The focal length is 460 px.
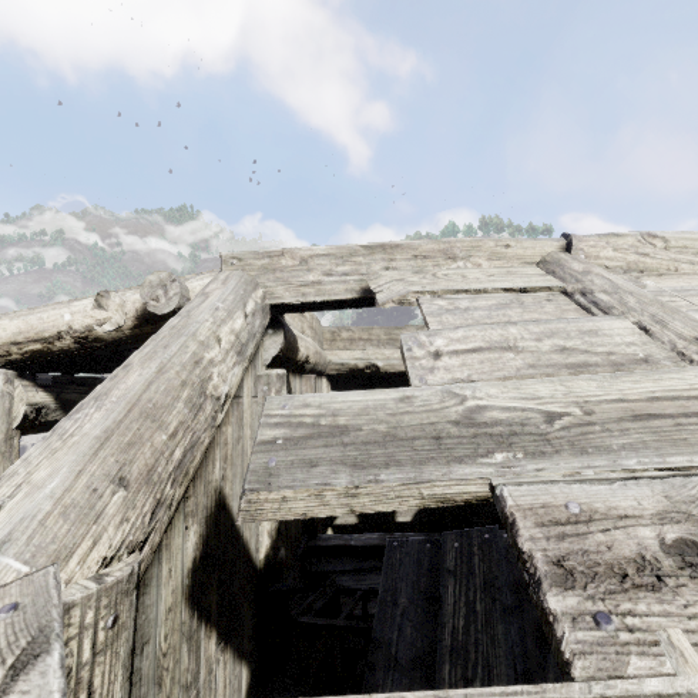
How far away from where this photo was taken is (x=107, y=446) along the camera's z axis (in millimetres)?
1515

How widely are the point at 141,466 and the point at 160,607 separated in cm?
59

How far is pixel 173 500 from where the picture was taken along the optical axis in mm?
1654

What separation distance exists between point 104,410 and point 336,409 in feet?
2.70

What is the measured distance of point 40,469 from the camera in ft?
4.50

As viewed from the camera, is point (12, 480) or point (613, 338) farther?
point (613, 338)

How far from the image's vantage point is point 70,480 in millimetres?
1347

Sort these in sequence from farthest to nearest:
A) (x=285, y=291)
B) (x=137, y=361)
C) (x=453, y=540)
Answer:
(x=285, y=291) > (x=453, y=540) > (x=137, y=361)

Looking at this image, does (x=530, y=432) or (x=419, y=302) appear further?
(x=419, y=302)

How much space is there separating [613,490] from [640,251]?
265 cm

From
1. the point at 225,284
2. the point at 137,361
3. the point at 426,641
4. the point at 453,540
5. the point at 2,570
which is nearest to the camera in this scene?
the point at 2,570

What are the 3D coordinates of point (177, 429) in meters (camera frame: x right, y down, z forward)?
(-0.66, 0.31, 1.80)

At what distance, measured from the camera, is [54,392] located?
4.30 m

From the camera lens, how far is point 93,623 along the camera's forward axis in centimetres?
111

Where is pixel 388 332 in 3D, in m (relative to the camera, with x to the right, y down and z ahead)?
(0.71, -0.27, 8.05)

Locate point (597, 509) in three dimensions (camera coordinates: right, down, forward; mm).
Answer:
(690, 445, 1194)

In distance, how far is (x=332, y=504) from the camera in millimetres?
1392

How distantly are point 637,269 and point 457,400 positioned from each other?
236cm

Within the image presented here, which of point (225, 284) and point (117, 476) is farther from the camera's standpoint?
point (225, 284)

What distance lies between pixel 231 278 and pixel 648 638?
305 centimetres

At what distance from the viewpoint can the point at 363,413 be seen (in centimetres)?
173

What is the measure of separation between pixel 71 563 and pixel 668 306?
2.65 meters

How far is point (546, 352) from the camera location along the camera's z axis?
2.03 meters
